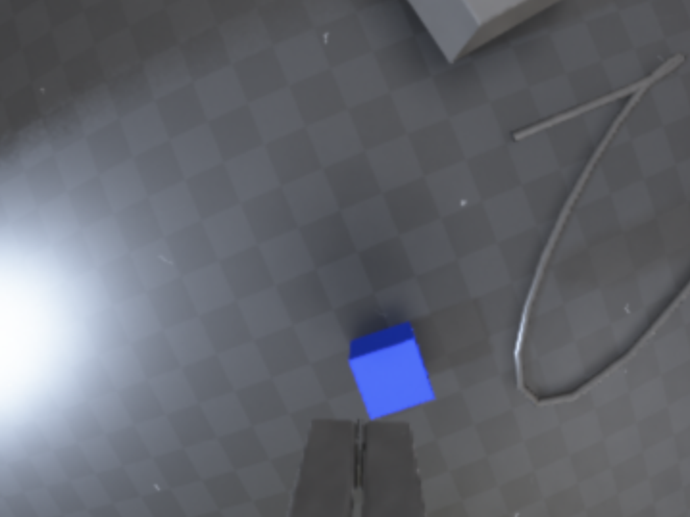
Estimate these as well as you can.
Q: What's nearer the camera in this picture, the surface at (268, 418) or the block at pixel (391, 369)? Tell me briefly.
A: The nearer one is the block at pixel (391, 369).
Q: distance the block at pixel (391, 369) and the surface at (435, 512)
Give it in millimeters. Tell me briefly.
A: Close to 94 mm.
Q: How far back from the lens is the surface at (443, 385), in millimeters? Tell me briefly.
A: The surface at (443, 385) sits about 240 mm away.
Q: What is the distance between the surface at (443, 385) and the surface at (18, 296), measured point to point, in millimeters? Tell me briefly.
A: Estimated: 208 mm.
